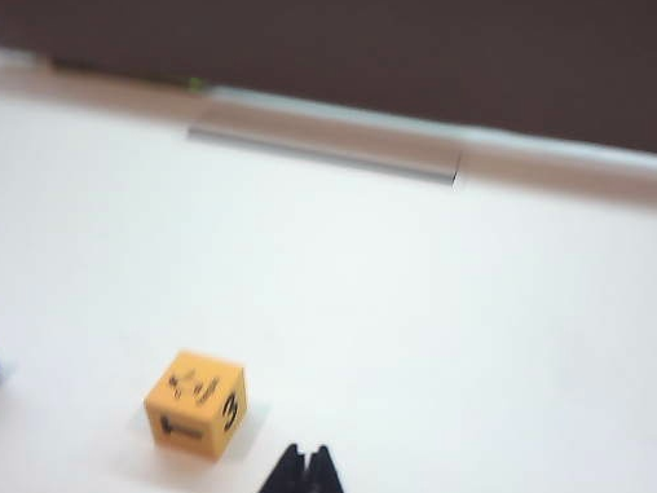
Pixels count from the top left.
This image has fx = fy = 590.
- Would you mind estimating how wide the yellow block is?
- 0.067 m
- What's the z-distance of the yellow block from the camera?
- 0.391 m
